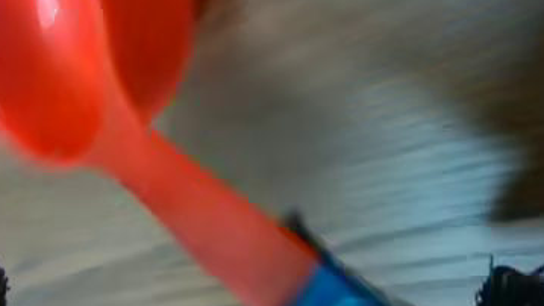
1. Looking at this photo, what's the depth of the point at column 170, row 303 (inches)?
It's 7 in away.
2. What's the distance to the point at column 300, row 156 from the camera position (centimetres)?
It's about 12 cm away.
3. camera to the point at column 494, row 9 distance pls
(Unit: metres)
Close to 0.09 m.
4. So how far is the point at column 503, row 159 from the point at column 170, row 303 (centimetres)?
They're about 13 cm apart.
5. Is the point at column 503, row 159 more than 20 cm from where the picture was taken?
nope
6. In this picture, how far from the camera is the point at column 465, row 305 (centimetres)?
About 13 cm from the camera.
